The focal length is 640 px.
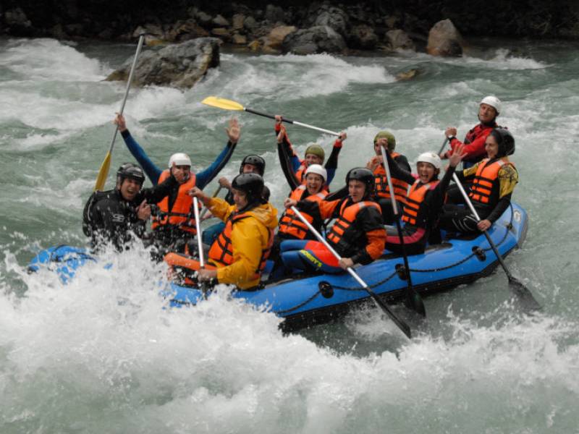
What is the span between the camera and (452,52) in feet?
52.0

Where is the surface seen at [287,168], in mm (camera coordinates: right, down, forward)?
(-19, -513, 6770)

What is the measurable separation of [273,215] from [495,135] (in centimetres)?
261

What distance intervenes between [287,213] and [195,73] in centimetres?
766

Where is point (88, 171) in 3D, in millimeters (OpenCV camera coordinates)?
(-2751, -620, 8836)

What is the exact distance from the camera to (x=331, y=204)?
5598 mm

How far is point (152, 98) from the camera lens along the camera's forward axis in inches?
464

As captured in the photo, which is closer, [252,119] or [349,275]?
[349,275]

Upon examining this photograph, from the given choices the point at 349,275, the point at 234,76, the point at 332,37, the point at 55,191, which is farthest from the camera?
the point at 332,37

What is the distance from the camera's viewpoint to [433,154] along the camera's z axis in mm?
5762

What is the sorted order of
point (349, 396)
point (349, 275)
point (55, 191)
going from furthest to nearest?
1. point (55, 191)
2. point (349, 275)
3. point (349, 396)

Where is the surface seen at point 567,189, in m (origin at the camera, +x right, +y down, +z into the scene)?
(3.45, -0.34, 8.02)

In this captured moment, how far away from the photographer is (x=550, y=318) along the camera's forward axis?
5543 mm

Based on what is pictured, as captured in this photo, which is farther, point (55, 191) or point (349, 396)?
point (55, 191)

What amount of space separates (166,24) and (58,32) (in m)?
2.85

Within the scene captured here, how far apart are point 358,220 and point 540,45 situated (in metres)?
13.8

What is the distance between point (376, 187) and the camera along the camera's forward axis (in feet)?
20.9

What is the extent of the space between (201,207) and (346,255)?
69.6 inches

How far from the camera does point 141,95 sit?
11812 mm

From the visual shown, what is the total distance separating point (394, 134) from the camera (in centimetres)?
999

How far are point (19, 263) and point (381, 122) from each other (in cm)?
643

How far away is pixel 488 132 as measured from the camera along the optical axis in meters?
6.88

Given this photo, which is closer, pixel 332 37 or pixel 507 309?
pixel 507 309
